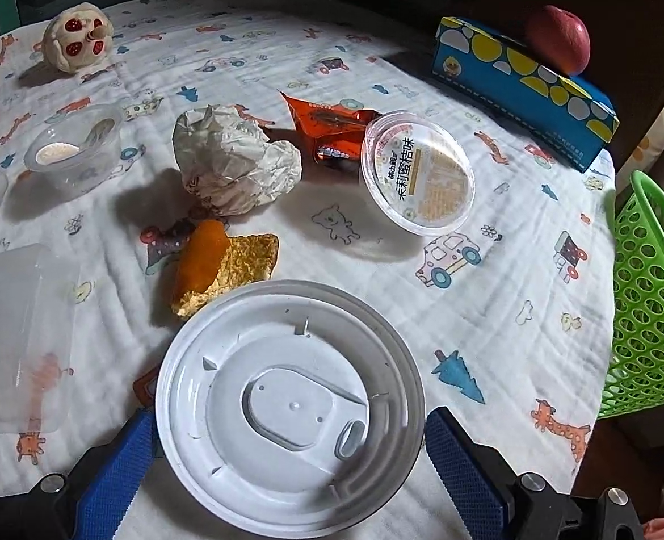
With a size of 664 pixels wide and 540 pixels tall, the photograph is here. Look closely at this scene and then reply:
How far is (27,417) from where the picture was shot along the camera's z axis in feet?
0.312

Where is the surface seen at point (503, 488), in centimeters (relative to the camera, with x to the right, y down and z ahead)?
(4.4, 5.1, 6.6)

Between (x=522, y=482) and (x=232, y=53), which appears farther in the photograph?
(x=232, y=53)

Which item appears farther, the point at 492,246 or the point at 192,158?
the point at 492,246

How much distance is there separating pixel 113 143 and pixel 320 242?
0.448 feet

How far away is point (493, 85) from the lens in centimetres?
32.7

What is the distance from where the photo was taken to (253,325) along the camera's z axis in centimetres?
12.9

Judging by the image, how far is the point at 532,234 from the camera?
221 millimetres

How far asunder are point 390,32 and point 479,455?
0.601 meters

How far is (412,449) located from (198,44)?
43.5 centimetres

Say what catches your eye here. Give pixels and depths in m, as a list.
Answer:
- frosted rectangular plastic box [18, 338]: 0.095 m
- round sealed pudding cup [418, 174]: 0.178 m
- round white plastic lid [290, 409]: 0.117 m
- orange food scrap [222, 264]: 0.135 m
- orange-red snack wrapper [327, 125]: 0.197 m
- worktop [489, 327]: 0.166 m

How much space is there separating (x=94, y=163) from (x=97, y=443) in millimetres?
152

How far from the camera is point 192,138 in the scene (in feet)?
0.449

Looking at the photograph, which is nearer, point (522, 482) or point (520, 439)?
point (522, 482)

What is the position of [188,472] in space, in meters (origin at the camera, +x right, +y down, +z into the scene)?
(-0.044, 0.063, 0.090)

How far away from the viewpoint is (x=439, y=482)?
0.116 m

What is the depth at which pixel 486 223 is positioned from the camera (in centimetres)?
21.7

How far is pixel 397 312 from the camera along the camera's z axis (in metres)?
0.162
